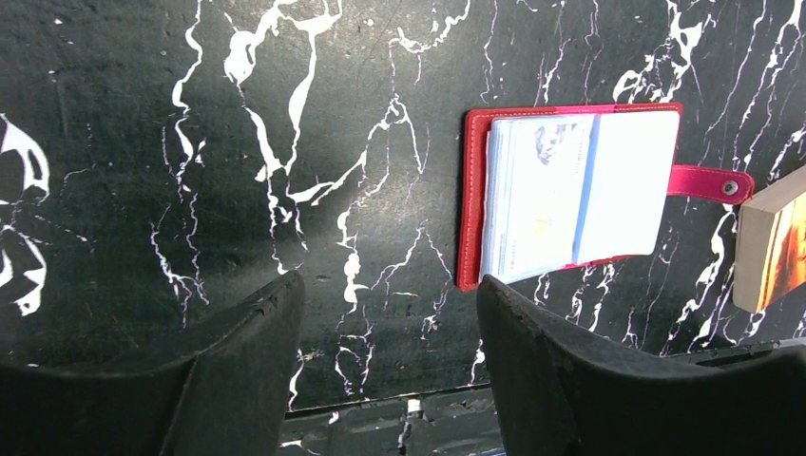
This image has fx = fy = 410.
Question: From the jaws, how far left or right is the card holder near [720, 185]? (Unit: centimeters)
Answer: 21.4 cm to the right

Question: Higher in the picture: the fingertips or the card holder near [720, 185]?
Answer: the card holder near [720, 185]

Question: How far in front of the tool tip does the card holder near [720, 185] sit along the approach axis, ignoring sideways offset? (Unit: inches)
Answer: 4.3 in

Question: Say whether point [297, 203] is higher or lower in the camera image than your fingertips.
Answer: higher

